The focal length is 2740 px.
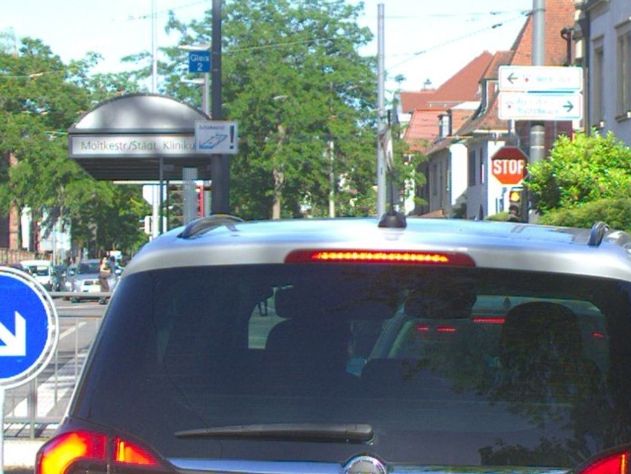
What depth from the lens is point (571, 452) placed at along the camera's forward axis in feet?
20.4

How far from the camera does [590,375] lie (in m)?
6.27

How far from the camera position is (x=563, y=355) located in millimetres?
6305

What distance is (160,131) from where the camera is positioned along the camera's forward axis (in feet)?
103

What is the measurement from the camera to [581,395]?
621 centimetres

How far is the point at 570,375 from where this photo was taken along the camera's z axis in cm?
627

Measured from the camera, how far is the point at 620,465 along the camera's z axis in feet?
20.5

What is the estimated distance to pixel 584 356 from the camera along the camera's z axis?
6.34 meters

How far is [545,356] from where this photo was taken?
6407 millimetres
